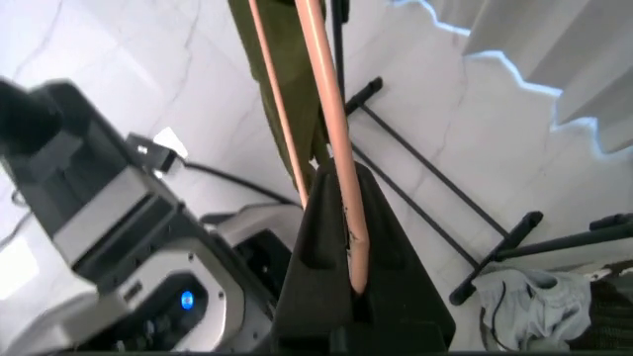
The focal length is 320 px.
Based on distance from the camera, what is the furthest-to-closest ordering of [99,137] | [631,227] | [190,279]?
1. [631,227]
2. [99,137]
3. [190,279]

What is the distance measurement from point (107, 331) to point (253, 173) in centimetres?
85.9

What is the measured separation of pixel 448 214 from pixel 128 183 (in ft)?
3.184

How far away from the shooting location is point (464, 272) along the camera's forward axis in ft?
3.342

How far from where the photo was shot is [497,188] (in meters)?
1.093

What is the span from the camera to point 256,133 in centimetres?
124.5

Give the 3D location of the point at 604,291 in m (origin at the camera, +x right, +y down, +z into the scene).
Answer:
(0.780, 0.302, 0.846)

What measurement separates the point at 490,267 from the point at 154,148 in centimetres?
116.7

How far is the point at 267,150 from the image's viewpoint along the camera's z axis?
1.220 metres

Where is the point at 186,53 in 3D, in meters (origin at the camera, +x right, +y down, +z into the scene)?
(-0.561, -0.549, 1.398)

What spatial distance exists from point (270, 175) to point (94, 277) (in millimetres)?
802

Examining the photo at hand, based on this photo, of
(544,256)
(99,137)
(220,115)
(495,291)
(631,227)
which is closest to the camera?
(99,137)

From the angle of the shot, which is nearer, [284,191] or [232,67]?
[284,191]

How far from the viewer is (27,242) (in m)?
1.175

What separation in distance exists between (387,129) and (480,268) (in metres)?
0.565

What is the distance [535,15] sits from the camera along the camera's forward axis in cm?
101.3

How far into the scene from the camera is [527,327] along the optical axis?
0.568m

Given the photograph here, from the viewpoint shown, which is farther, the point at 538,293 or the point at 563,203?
the point at 563,203

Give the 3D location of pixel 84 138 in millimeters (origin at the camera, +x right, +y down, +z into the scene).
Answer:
(-327, -57, 451)

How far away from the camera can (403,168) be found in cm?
114.7

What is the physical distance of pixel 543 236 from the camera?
3.363ft

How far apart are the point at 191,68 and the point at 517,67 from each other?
130.6 centimetres

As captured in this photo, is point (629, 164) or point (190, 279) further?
point (629, 164)
